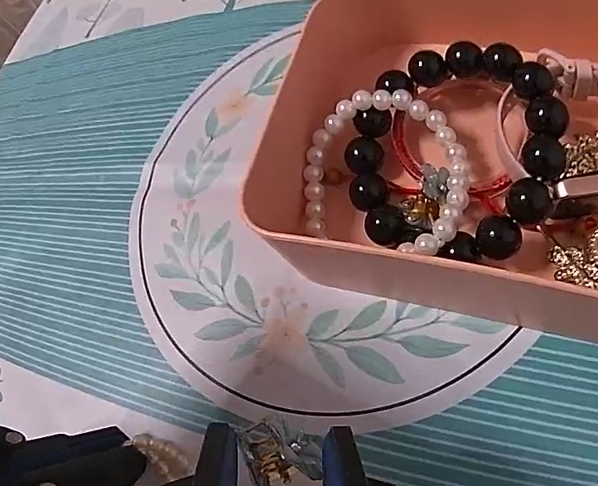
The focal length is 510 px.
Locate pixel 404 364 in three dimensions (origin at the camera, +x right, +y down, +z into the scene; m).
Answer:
(0.037, 0.042, 0.172)

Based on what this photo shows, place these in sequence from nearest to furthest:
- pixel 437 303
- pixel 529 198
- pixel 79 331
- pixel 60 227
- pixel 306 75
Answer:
pixel 529 198
pixel 437 303
pixel 306 75
pixel 79 331
pixel 60 227

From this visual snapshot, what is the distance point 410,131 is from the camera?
0.679 feet

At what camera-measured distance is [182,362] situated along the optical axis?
0.203 metres

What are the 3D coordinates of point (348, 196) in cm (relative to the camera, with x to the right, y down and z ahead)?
(2.0, -1.9, 20.4)

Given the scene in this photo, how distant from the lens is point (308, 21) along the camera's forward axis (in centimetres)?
19.1

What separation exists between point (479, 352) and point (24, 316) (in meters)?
0.230

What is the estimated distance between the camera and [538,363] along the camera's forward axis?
15.6 cm

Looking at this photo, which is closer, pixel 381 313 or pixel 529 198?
pixel 529 198

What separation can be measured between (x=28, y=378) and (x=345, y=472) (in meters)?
0.204

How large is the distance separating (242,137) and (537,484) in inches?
7.62

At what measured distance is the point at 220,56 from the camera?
0.893 feet

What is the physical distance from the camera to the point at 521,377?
156 mm

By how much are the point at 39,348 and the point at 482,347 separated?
0.696ft

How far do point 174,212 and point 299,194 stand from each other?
0.070 metres

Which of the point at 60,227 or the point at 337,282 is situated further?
the point at 60,227

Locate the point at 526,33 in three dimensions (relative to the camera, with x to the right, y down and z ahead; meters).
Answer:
(0.098, -0.094, 0.194)

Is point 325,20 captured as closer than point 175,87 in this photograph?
Yes

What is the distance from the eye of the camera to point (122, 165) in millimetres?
264

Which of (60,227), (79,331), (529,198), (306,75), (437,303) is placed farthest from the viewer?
(60,227)

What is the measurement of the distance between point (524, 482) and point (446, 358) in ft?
0.167

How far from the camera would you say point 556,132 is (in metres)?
0.149

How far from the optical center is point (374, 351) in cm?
17.7
